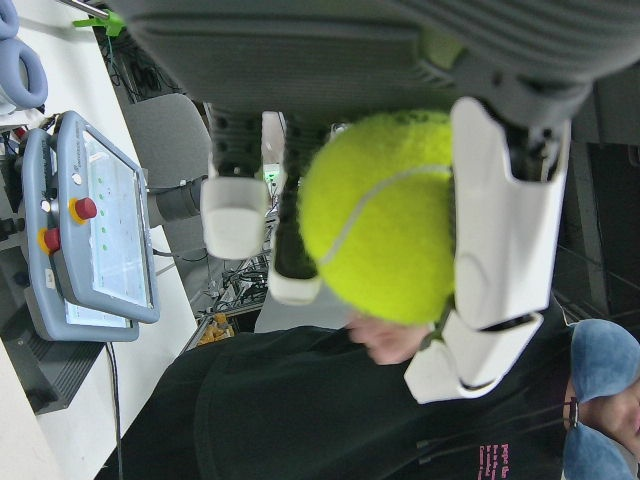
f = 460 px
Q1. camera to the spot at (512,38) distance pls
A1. 0.062 m

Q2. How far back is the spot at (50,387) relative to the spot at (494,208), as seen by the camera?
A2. 0.504 m

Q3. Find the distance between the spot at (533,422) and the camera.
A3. 0.767 m

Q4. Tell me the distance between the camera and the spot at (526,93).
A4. 0.072 m

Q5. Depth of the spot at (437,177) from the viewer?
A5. 0.103 m

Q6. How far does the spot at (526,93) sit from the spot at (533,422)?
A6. 0.834 m

